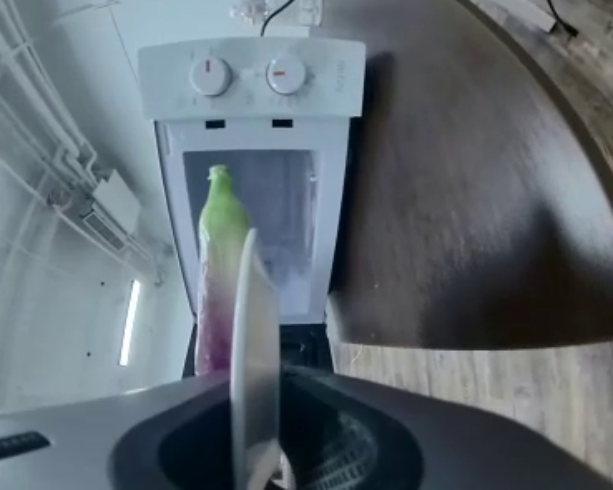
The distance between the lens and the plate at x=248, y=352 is 8.9 cm.
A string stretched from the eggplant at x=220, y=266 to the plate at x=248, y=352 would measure 4.9 cm.
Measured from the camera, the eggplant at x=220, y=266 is 12.1 cm away.
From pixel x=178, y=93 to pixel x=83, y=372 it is 405.5 cm.
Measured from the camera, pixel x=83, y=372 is 239.8 cm away.
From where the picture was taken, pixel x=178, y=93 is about 21.1 cm away.
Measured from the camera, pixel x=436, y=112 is 15.6 cm away.
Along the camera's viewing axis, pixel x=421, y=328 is 19.3 cm out.
